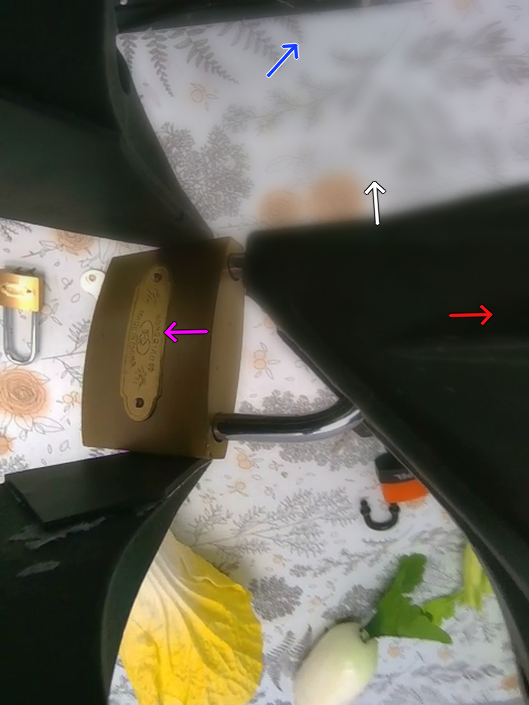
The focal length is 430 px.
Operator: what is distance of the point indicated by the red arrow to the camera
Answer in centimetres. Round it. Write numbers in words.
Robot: Seven centimetres
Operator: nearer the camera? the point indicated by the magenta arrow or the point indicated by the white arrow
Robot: The point indicated by the magenta arrow
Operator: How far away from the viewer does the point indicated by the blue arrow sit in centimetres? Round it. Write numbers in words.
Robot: Twenty-seven centimetres
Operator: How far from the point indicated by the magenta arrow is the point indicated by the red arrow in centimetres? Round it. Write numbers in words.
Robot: Nine centimetres
